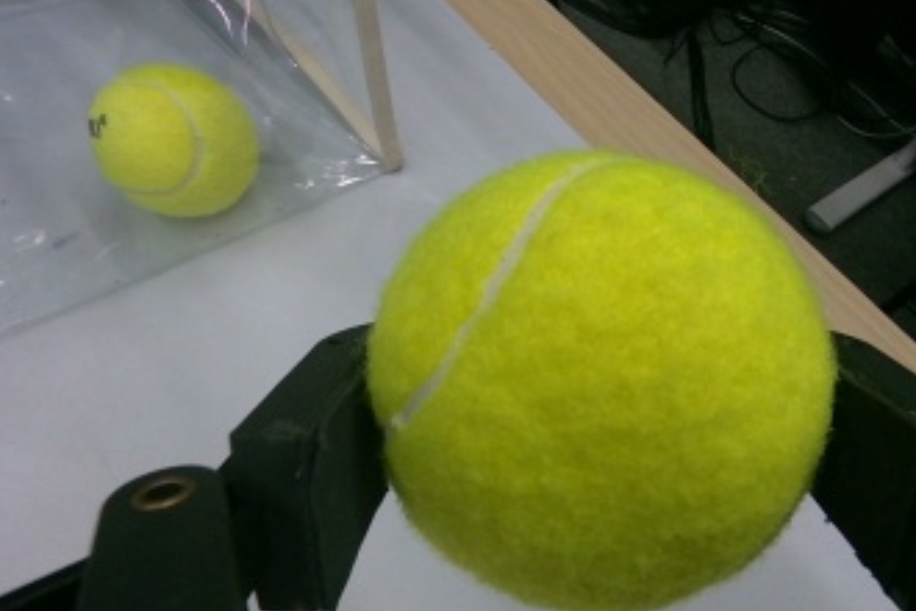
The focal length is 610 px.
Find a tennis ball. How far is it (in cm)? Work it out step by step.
Position in the image: (173, 134)
Endpoints: (173, 65), (173, 215)
Size in pixels = 215 - 65 = 150 px
True size ~ 6.4 cm
Depth = focal length * true size / size in pixels = 610 * 6.4 / 150 = 26.0 cm
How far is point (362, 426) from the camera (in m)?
0.08
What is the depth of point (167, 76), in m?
0.26
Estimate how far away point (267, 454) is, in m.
0.07
